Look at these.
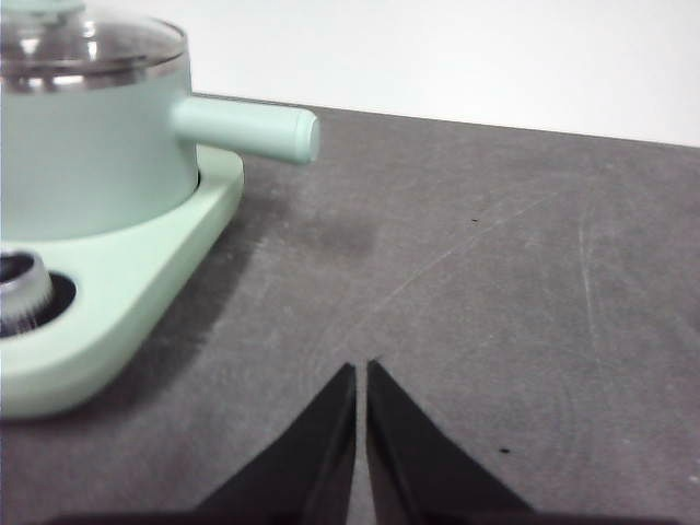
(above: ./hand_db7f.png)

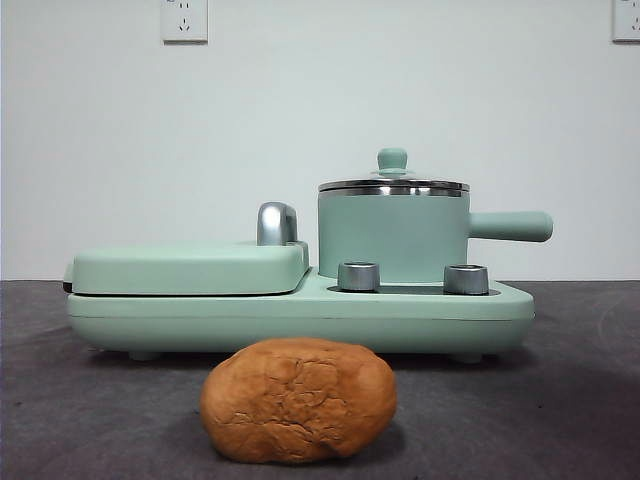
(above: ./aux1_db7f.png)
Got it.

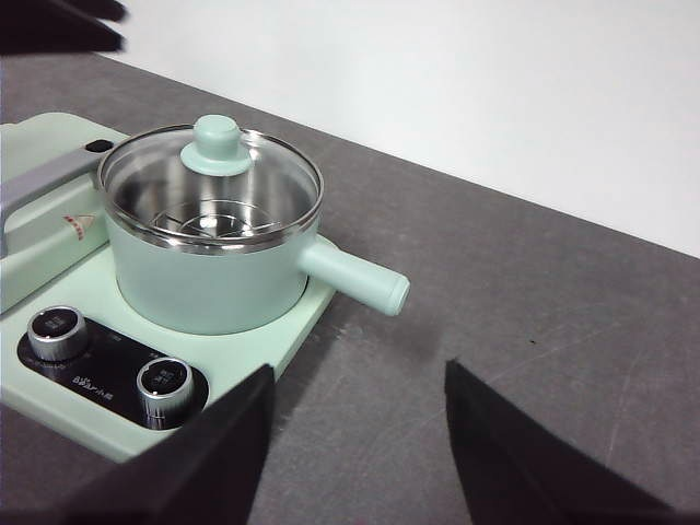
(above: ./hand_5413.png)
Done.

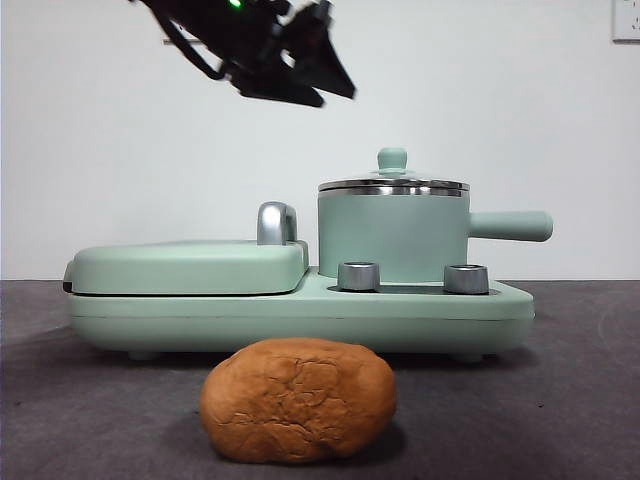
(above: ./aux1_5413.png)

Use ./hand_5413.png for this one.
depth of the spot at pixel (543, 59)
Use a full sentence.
The estimated depth of the spot at pixel (543, 59) from the camera is 0.638 metres.

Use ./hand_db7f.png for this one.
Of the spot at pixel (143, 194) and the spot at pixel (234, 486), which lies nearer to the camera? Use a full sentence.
Between the spot at pixel (234, 486) and the spot at pixel (143, 194), the nearer to the camera turns out to be the spot at pixel (234, 486).

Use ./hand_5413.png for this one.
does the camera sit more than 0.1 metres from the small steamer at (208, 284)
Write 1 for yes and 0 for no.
1

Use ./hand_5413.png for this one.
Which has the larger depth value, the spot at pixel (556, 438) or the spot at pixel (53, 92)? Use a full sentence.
Seen from the camera, of the spot at pixel (556, 438) and the spot at pixel (53, 92) the further one is the spot at pixel (53, 92).

